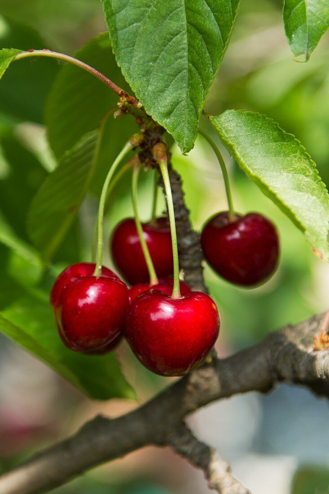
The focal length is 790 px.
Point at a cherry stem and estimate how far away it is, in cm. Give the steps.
Location: (170, 207)
Endpoints: (160, 142), (179, 297)
Span in pixels = sqrt((179 - 160)^2 + (297 - 142)^2) = 156 px
True span: about 4.0 cm
Distance from the camera = focal length * true span / span in pixels = 790 * 4.0 / 156 = 20.3 cm
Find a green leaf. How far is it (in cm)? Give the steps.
Location: (62, 196)
Endpoints: (37, 247), (94, 131)
Span in pixels = sqrt((94 - 37)^2 + (247 - 131)^2) = 129 px
True span: about 4.0 cm
Distance from the camera = focal length * true span / span in pixels = 790 * 4.0 / 129 = 24.5 cm
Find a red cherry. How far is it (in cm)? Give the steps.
Location: (172, 330)
Endpoints: (125, 335), (218, 325)
Span in pixels = sqrt((218 - 125)^2 + (335 - 325)^2) = 94 px
True span: about 2.3 cm
Distance from the camera = focal length * true span / span in pixels = 790 * 2.3 / 94 = 19.3 cm
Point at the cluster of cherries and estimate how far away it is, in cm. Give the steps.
Location: (153, 293)
Endpoints: (64, 342), (258, 214)
Span in pixels = sqrt((258 - 64)^2 + (342 - 214)^2) = 232 px
True span: about 6.1 cm
Distance from the camera = focal length * true span / span in pixels = 790 * 6.1 / 232 = 20.8 cm
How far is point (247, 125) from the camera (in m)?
0.193
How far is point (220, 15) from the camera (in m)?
0.189
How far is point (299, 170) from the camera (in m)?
0.187
